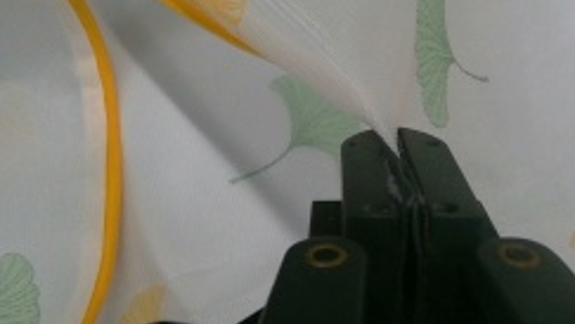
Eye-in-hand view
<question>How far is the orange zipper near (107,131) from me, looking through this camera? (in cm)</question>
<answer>23.9cm</answer>
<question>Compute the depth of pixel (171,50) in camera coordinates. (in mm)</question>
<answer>246mm</answer>
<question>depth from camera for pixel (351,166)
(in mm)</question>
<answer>98mm</answer>
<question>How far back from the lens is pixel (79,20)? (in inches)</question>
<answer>9.6in</answer>
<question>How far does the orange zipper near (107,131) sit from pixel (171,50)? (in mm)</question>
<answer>47mm</answer>
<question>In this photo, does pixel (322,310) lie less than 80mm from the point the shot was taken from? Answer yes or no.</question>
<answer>Yes</answer>
